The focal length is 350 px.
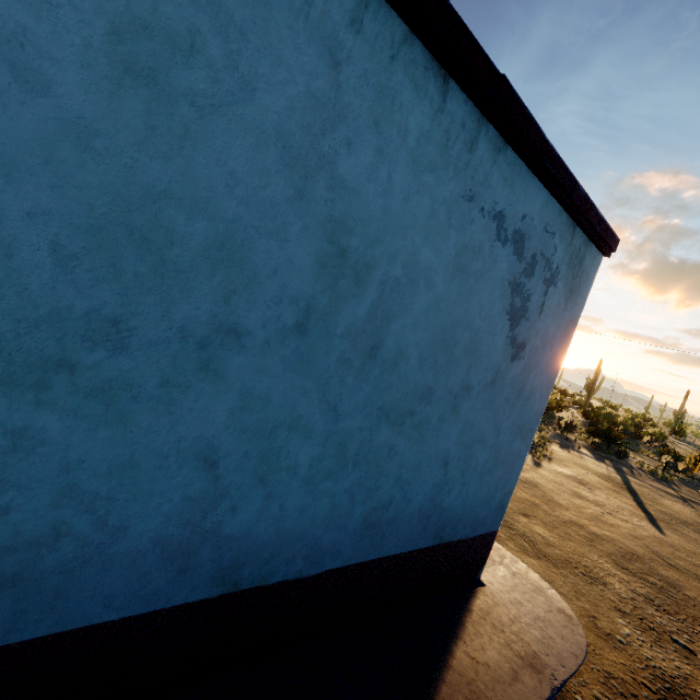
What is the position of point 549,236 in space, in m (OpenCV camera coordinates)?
(2.15, -1.22, 3.78)

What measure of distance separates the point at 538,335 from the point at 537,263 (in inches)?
35.4

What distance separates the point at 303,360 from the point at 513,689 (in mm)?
3935

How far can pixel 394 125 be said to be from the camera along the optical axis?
2336mm

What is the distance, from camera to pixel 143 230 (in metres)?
1.69

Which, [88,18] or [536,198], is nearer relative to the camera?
[88,18]

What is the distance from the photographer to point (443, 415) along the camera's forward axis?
3.49 metres

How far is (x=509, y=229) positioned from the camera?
3.34 metres

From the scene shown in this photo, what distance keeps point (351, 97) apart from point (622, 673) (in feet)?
21.6

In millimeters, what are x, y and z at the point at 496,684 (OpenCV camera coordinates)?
(1434, 3282, 3438)

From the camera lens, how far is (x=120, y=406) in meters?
1.83

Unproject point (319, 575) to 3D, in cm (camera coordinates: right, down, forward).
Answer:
(-26, 197, 305)

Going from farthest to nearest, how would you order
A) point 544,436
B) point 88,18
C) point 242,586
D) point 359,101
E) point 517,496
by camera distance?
point 544,436
point 517,496
point 242,586
point 359,101
point 88,18

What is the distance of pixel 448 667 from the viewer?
3447 mm

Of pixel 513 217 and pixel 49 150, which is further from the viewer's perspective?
pixel 513 217

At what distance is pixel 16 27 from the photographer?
1.31m

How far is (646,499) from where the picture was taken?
1357 centimetres

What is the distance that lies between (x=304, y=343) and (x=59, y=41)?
1752 millimetres

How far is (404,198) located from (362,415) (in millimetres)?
1684

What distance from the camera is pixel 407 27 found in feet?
7.26

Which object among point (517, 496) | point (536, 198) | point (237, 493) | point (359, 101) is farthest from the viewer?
point (517, 496)

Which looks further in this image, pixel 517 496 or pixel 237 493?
pixel 517 496

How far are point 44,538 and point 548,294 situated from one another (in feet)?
15.7
